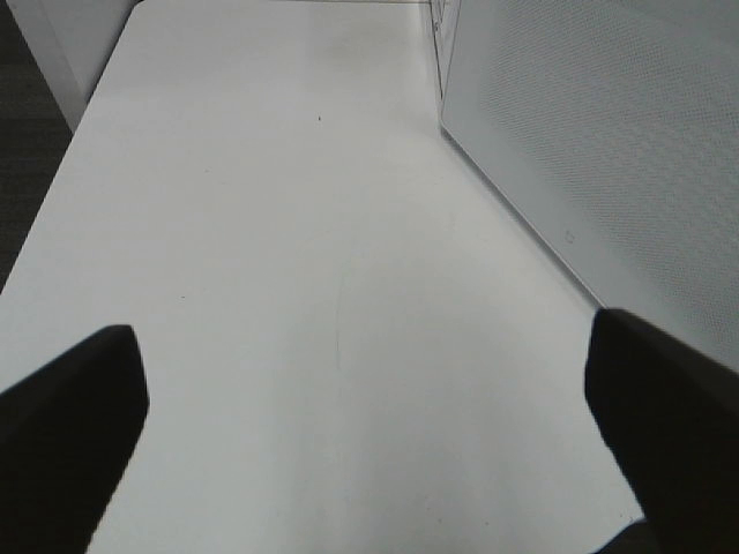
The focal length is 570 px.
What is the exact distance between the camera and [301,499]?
345 mm

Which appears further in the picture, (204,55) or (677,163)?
(204,55)

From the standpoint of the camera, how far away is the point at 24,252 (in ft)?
1.504

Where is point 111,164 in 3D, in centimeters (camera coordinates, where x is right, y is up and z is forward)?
(-23.3, 7.9, 52.2)

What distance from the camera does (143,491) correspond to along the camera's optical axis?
34.7cm

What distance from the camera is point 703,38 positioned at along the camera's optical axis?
10.87 inches

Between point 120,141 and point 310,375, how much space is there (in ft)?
1.012

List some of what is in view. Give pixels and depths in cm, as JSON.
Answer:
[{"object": "door", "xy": [602, 140], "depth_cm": 36.1}]

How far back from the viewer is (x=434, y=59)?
2.079ft

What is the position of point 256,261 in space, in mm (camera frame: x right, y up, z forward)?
(-88, -8, 456)

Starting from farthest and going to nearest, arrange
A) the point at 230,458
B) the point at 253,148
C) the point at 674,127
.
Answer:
the point at 253,148 → the point at 230,458 → the point at 674,127

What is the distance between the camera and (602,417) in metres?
0.118

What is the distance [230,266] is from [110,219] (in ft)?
0.384

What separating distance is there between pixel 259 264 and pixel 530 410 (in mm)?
228

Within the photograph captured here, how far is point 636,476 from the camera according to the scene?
0.348ft

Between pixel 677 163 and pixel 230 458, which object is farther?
pixel 230 458

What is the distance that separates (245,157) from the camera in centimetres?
53.1

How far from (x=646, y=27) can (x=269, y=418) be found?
31.9 cm
